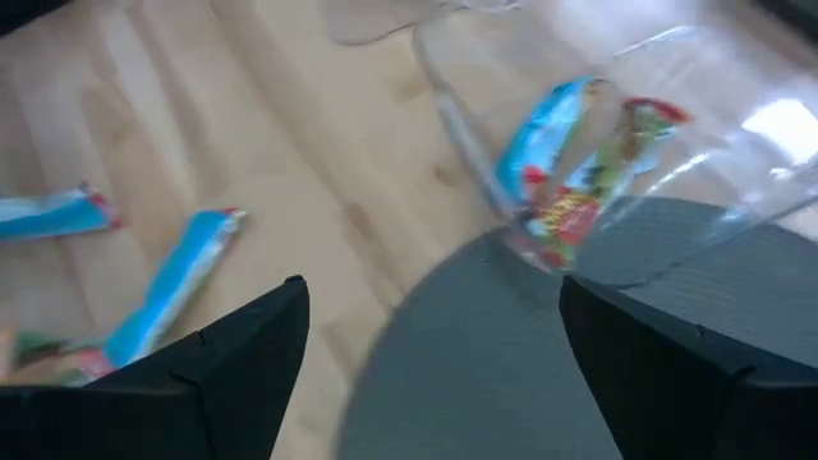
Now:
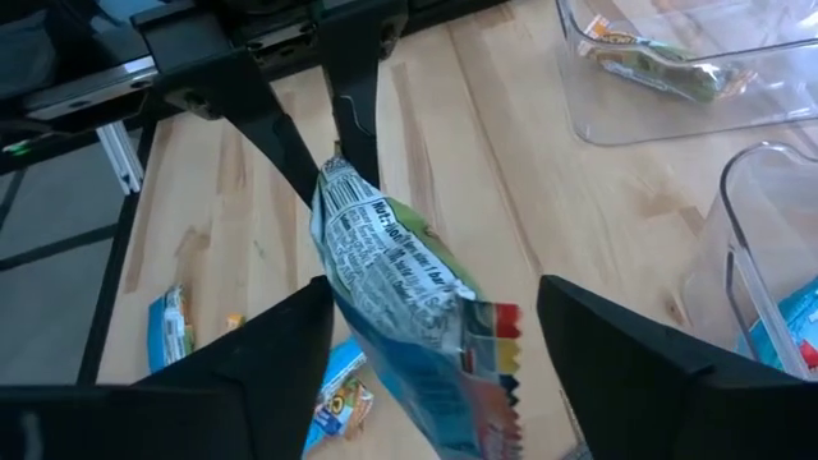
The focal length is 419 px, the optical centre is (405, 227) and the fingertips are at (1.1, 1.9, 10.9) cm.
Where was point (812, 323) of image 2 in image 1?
[531, 148]
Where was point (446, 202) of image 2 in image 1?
[221, 139]
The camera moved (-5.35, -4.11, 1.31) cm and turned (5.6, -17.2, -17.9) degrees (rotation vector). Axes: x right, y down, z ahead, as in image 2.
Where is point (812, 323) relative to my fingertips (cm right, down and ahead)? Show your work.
Match in image 1: (531, 148)
Lens distortion: small
With the camera's turn undone = (531, 148) rotated by (-5.6, 17.2, 17.9) degrees = (698, 250)
Parallax in x = 698 - 812 = -114 px
Pixels from centre = 698 - 405 = 293 px
Depth = (focal length · move right - pixels from centre · move ahead) / parallax = (419 · (-5.35) - 293 · 1.31) / (-114) = (-2241.65 - 383.83) / (-114) = -2625.48 / (-114) = 23.0 cm
Right of the camera ≈ 22.7 cm
Down from the camera ≈ 5.4 cm
Offset = (right, down, depth) - fingertips = (22.7, 5.4, 23.0) - (1.1, 1.9, 10.9) = (21.6, 3.5, 12.1) cm
Between the fingers? no
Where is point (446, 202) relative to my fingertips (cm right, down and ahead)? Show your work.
Match in image 1: (221, 139)
Lens distortion: small
With the camera's turn undone = (221, 139) rotated by (-5.6, 17.2, 17.9) degrees = (383, 156)
Parallax in x = 383 - 446 = -63 px
Pixels from centre = 383 - 405 = -22 px
Depth = (focal length · move right - pixels from centre · move ahead) / parallax = (419 · (-5.35) - (-22) · 1.31) / (-63) = (-2241.65 - (-28.82)) / (-63) = -2212.83 / (-63) = 35.1 cm
Right of the camera = (x - centre x) · depth / focal length = (446 - 405) · 35.1 / 419 = 3.4 cm
Down from the camera = (y - centre y) · depth / focal length = (202 - 227) · 35.1 / 419 = -2.1 cm
Offset = (right, down, depth) - fingertips = (3.4, -2.1, 35.1) - (1.1, 1.9, 10.9) = (2.3, -4.0, 24.2) cm
Between the fingers? no
